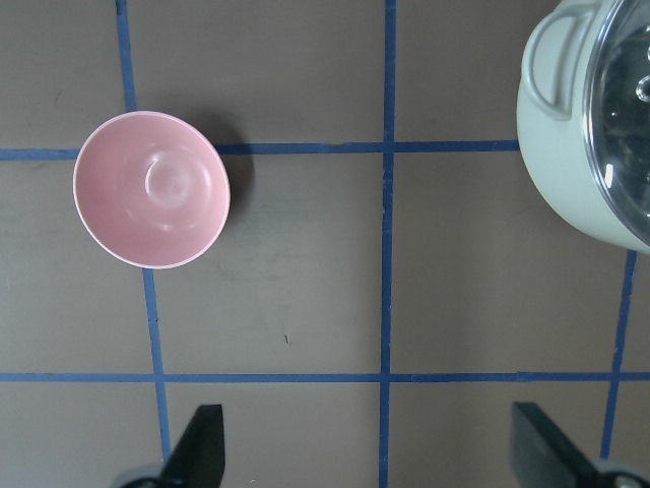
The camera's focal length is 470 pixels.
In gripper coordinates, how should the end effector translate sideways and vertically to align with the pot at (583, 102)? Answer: Right: 6.1 in / up: 5.3 in.
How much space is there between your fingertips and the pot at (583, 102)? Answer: Roughly 10.2 in.
